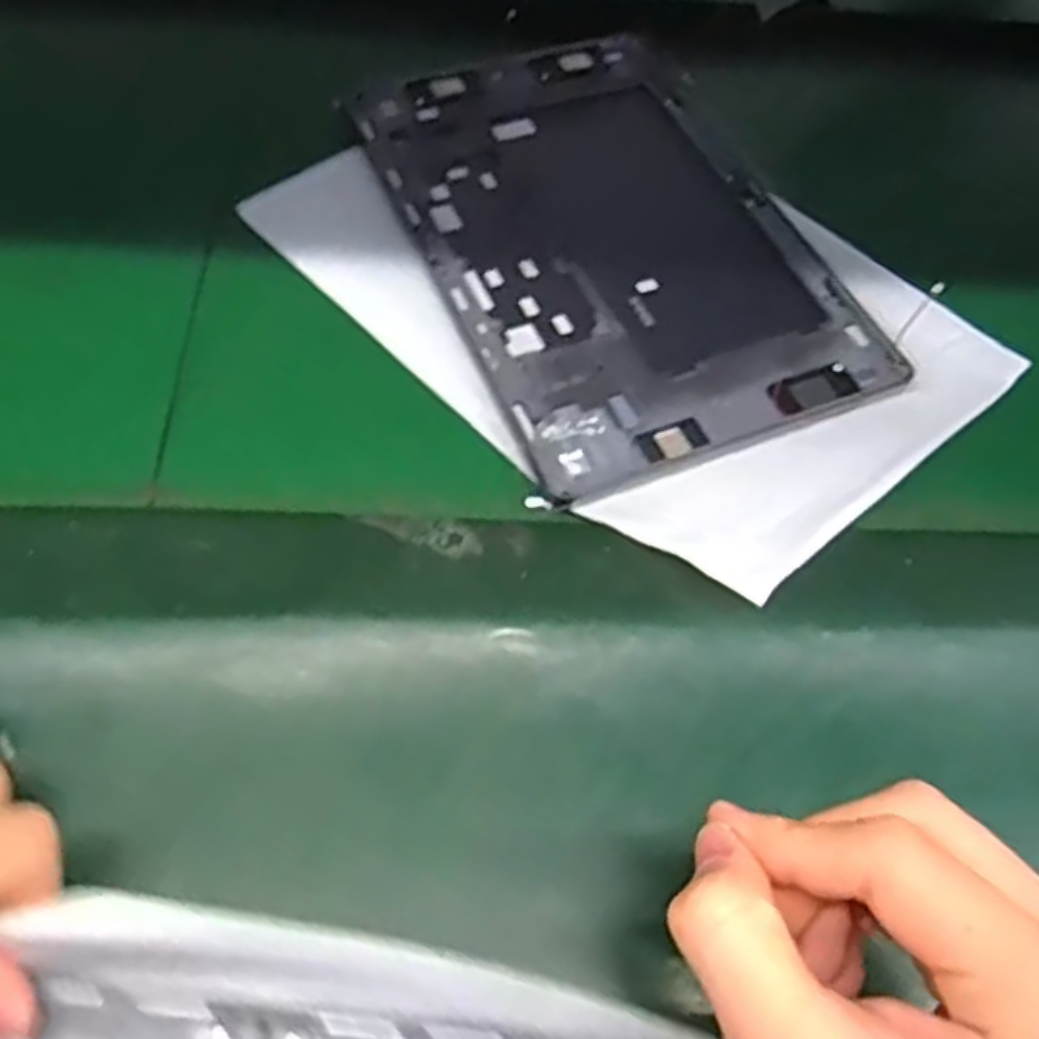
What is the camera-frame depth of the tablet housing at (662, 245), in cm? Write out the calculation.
Edge pixels: (516, 54), (725, 454)
Physical size across the line of sight ~ 20.4 cm
Size in pixels = sqrt((725 - 516)**2 + (454 - 54)**2) = 451 px
Focal length ~ 980 px
Depth = focal length * physical size / size in pixels = 980 * 20.4 / 451 = 44.3 cm
